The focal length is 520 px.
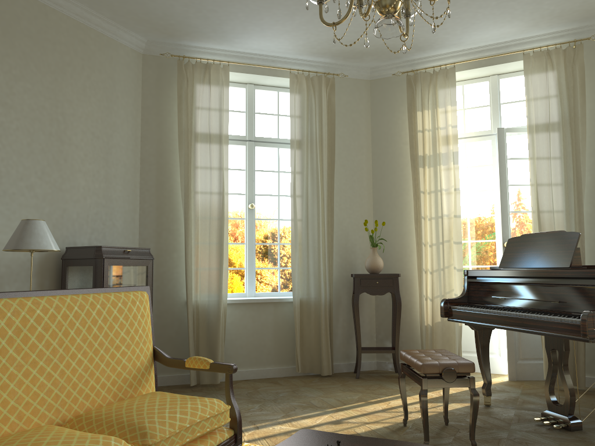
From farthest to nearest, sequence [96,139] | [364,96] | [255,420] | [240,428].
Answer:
[364,96] → [96,139] → [255,420] → [240,428]

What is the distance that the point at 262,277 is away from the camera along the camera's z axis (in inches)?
237

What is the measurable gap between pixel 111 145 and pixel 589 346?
510 centimetres

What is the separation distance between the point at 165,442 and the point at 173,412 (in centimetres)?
17

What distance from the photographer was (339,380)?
5.47m

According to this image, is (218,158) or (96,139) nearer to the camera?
(96,139)

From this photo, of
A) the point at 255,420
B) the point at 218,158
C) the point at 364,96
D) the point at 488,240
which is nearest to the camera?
the point at 255,420

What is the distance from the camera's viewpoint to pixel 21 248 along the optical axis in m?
3.59

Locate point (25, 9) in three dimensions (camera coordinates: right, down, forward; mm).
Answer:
(-2274, -1792, 4313)

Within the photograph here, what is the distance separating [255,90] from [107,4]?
198 centimetres

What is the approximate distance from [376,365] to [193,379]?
2.13m

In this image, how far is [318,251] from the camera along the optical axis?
18.8ft

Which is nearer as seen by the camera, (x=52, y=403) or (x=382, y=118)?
(x=52, y=403)

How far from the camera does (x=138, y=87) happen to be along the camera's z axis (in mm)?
5437

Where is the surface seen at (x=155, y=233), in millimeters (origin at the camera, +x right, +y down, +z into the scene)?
(-1488, 106, 5396)

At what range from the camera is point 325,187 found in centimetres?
586

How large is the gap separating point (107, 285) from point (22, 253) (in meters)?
0.72

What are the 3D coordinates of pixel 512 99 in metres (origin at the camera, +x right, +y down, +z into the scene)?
(2.45, -1.41, 5.88)

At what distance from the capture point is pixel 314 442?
202 centimetres

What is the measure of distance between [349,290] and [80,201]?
3.06 metres

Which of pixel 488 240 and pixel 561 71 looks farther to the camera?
pixel 488 240

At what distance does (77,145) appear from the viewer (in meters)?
4.71

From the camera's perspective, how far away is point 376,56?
5.89 metres
